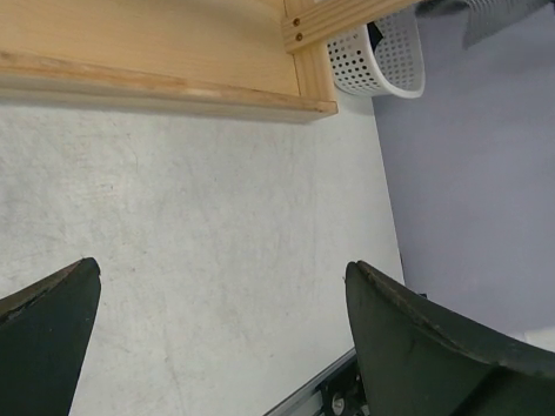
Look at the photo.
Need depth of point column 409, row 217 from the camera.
Its depth is about 93.3 centimeters.
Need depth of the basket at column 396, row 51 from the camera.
Its depth is about 86.9 centimeters.
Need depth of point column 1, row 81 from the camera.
Its depth is about 29.1 centimeters.
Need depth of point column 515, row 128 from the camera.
Its depth is about 81.6 centimeters.
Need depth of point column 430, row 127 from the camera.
Its depth is about 89.4 centimeters.
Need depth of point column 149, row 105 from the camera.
Its depth is about 42.3 centimeters.
